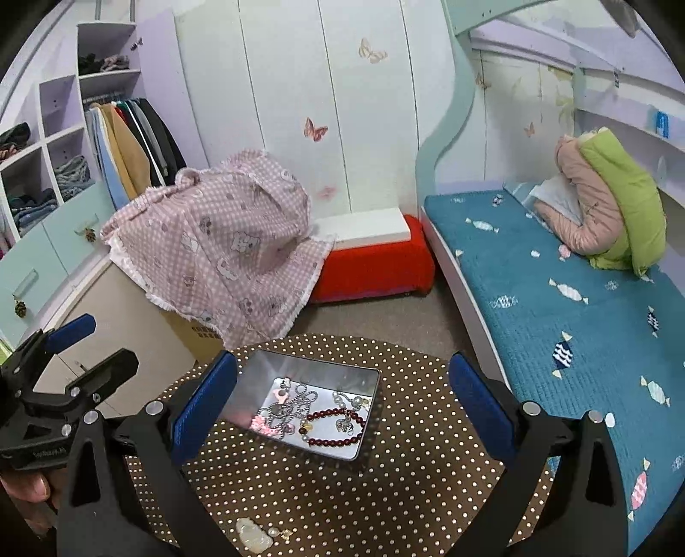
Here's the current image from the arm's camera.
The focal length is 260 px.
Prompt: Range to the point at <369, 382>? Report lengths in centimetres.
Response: ~25.9 centimetres

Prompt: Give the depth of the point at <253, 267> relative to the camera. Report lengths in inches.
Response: ~38.6 inches

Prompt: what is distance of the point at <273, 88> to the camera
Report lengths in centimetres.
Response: ~103.3 centimetres

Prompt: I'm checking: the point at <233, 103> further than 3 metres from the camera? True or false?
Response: false

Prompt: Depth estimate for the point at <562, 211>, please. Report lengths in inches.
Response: ~33.4 inches

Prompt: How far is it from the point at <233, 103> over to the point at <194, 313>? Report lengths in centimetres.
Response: ~105.0 centimetres

